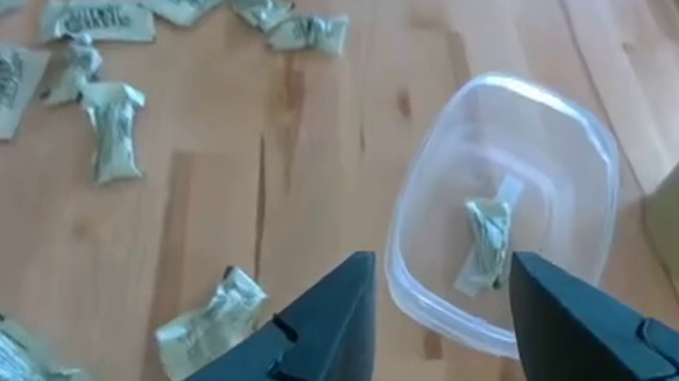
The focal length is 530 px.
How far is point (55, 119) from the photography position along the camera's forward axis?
0.29 meters

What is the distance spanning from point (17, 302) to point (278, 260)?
108mm

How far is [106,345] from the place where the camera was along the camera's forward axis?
234 mm

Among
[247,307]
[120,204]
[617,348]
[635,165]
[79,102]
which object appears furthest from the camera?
[635,165]

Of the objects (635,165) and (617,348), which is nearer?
(617,348)

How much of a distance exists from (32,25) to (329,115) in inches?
6.72

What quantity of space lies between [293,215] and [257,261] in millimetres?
30

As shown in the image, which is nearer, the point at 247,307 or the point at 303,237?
the point at 247,307

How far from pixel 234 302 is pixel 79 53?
0.16 meters

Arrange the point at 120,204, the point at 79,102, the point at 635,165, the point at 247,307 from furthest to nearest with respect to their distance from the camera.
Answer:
the point at 635,165
the point at 79,102
the point at 120,204
the point at 247,307

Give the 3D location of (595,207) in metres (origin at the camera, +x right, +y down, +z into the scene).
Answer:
(0.139, 0.009, 0.275)

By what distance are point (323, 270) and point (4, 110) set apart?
0.18 metres

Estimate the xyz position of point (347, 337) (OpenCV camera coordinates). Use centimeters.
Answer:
(0.1, 2.0, 7.2)

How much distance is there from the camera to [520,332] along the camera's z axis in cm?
9.8

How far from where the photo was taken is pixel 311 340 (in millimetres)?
69

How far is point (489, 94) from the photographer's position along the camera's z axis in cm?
29.1

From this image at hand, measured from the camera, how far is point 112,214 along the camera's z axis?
0.27 metres

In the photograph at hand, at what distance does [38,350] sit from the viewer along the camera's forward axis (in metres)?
0.23

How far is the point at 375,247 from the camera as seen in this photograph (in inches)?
10.73

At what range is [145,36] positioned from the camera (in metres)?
0.32

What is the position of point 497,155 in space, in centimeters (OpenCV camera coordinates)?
(9.5, -2.1, 31.4)

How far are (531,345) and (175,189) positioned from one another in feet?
0.72

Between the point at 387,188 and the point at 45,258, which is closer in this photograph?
the point at 45,258
